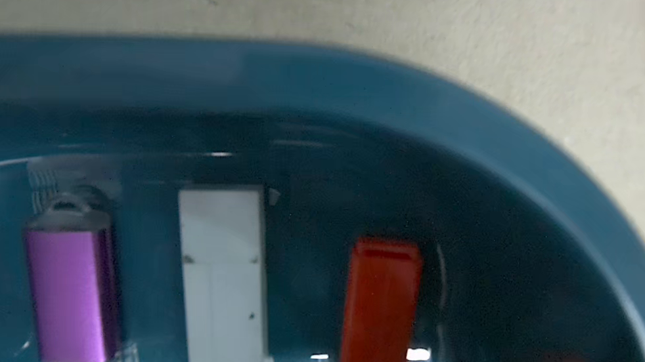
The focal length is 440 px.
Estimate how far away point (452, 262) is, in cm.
10.5
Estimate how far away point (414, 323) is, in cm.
11.0
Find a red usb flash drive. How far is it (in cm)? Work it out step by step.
Location: (379, 317)
Edge pixels: (341, 347), (406, 355)
Span in the image = sqrt((406 - 341)**2 + (355 - 347)**2) = 65 px
Actual span ~ 1.5 cm
Depth = focal length * actual span / span in the image = 440 * 1.5 / 65 = 10.2 cm
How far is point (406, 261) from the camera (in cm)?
9.9
